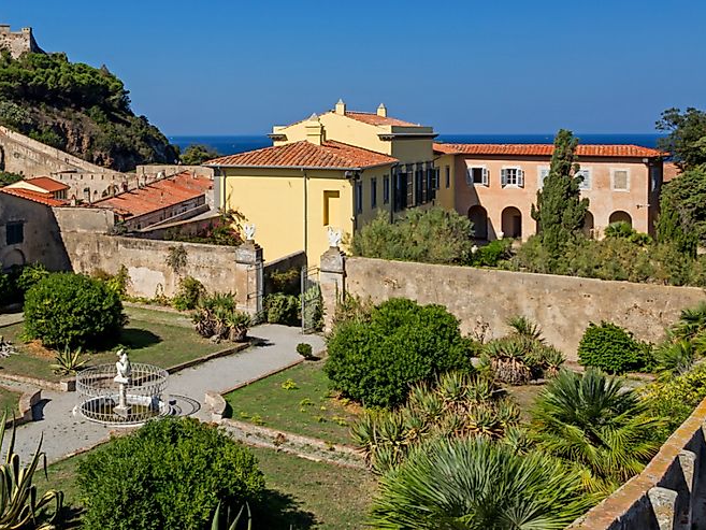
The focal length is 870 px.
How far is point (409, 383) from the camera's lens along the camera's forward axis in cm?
1634

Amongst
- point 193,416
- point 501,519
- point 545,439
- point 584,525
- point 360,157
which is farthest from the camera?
point 360,157

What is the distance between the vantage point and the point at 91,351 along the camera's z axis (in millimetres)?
21285

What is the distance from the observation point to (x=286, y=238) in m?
30.5

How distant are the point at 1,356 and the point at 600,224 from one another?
2837 cm

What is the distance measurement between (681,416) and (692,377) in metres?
2.09

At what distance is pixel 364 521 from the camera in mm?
11221

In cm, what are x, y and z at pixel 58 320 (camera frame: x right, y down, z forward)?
(-708, 134, 2059)

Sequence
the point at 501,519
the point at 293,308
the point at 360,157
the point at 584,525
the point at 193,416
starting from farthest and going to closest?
the point at 360,157
the point at 293,308
the point at 193,416
the point at 501,519
the point at 584,525

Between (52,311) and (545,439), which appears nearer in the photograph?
(545,439)

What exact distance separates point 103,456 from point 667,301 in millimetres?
13923

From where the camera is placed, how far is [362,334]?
1709cm

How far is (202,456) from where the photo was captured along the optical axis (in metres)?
10.5

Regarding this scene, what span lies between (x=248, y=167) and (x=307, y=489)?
1925 centimetres

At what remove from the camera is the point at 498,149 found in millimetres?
42638

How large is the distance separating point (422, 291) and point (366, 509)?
36.4ft

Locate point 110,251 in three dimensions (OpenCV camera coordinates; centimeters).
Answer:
(-791, -46, 2795)

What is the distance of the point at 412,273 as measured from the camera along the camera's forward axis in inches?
899

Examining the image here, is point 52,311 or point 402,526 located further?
point 52,311

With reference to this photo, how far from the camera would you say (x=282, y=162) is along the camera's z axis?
3038 cm

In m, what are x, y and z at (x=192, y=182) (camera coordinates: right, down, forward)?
(-8.71, -4.50, 46.79)

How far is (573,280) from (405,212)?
47.1 ft

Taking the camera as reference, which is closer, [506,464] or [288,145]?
[506,464]
